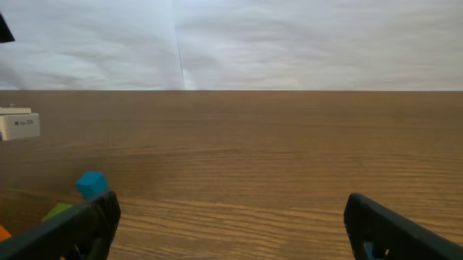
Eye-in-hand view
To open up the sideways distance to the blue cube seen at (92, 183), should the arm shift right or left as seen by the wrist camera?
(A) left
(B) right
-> B
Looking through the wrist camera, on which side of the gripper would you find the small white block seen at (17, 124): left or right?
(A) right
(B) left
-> B
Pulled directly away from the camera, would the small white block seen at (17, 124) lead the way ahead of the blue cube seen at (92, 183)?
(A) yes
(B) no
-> B
